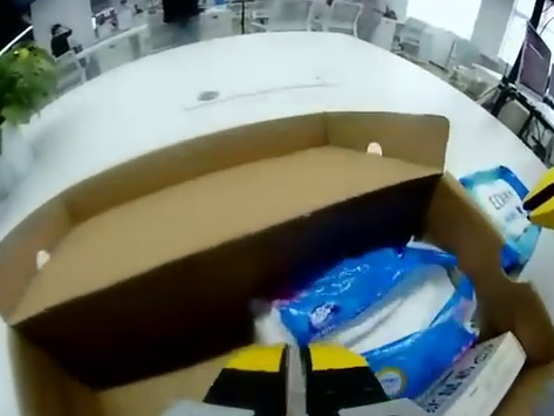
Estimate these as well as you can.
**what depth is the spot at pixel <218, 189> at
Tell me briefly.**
Close to 0.175m.

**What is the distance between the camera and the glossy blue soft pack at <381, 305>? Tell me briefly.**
Depth: 0.116m.

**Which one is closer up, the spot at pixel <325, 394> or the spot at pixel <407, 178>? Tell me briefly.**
The spot at pixel <325, 394>, it seems.

